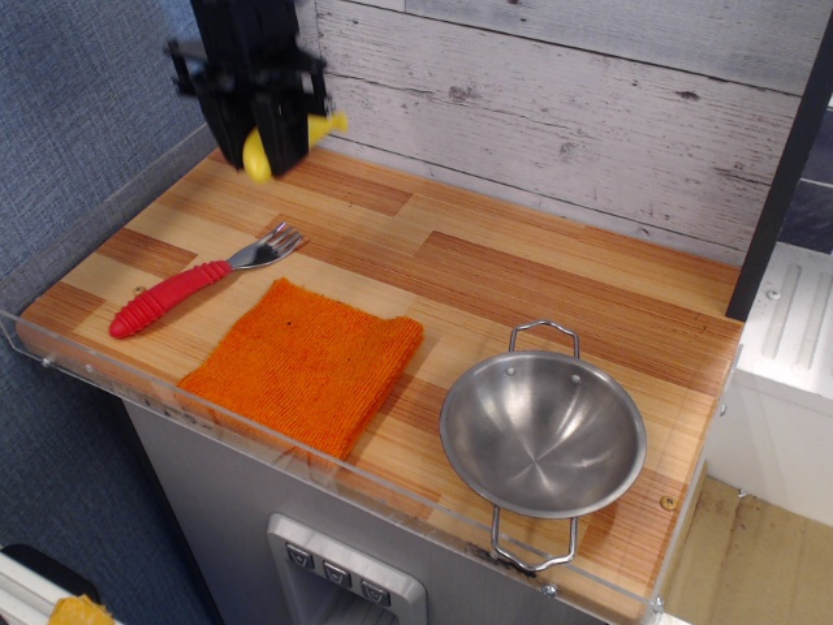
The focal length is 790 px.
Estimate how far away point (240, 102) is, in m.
0.431
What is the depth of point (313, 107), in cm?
40.8
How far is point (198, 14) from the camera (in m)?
0.394
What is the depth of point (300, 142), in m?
0.445
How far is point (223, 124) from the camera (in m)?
0.437
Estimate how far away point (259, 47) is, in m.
0.404
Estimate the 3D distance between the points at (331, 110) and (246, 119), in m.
0.068
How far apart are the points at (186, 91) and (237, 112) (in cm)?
3.0
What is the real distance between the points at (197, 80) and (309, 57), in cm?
7.1
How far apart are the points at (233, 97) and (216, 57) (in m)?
0.027
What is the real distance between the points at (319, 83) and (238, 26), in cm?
4.7
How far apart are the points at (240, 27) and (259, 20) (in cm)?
1.5
